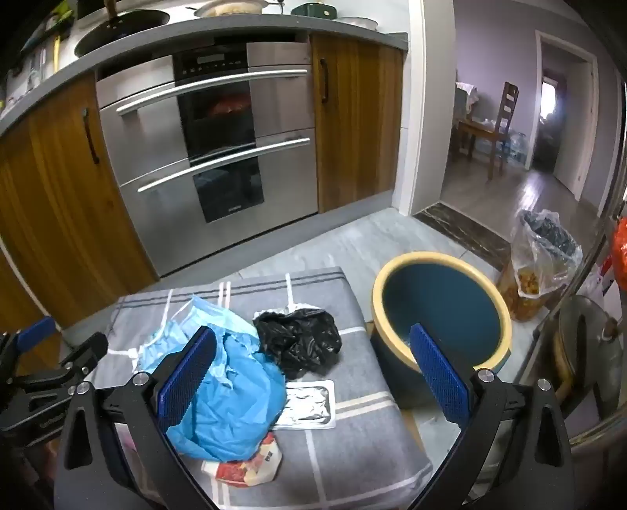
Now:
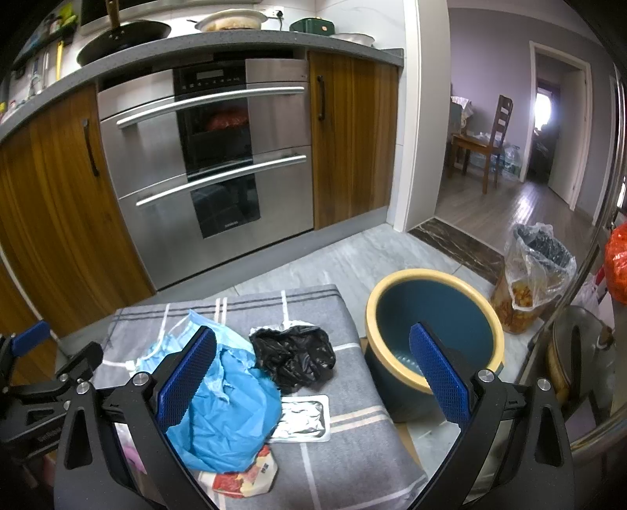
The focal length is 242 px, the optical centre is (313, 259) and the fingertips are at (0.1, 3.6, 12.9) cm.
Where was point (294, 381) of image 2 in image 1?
[298, 365]
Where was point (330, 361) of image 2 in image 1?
[336, 345]
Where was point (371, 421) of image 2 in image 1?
[378, 407]
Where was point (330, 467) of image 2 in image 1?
[335, 454]
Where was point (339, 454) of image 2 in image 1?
[345, 441]
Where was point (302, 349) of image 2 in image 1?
[307, 332]
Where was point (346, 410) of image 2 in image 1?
[352, 395]
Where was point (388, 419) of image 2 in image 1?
[394, 405]
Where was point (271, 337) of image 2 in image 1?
[275, 320]
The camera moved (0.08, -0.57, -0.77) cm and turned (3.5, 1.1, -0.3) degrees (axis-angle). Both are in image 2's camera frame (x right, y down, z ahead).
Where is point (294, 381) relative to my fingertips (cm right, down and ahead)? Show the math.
Match in image 1: (298, 365)
Lens distortion: small
Without the rotation = (298, 365) rotated by (-3.5, -1.1, 0.3) degrees = (292, 383)
Disparity in x = 292 - 294 = -2 px, too small to triangulate
Depth by eye: about 28.9 cm
Right of the camera: about -2.6 cm
Down from the camera: about 15.9 cm
Offset = (right, down, depth) - fingertips = (-2.6, 15.9, 28.9) - (0.1, 3.6, 12.9) = (-2.7, 12.3, 16.0) cm
Between the fingers? no
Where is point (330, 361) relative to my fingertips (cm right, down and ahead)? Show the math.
Match in image 1: (336, 345)
Lens distortion: small
Without the rotation = (336, 345) rotated by (-3.5, -1.1, 0.3) degrees = (331, 362)
Disparity in x = 331 - 330 = 1 px, too small to triangulate
Depth by eye: about 28.2 cm
Right of the camera: about 2.1 cm
Down from the camera: about 12.7 cm
Offset = (right, down, depth) - fingertips = (2.1, 12.7, 28.2) - (0.1, 3.6, 12.9) = (2.0, 9.1, 15.3) cm
Between the fingers? no
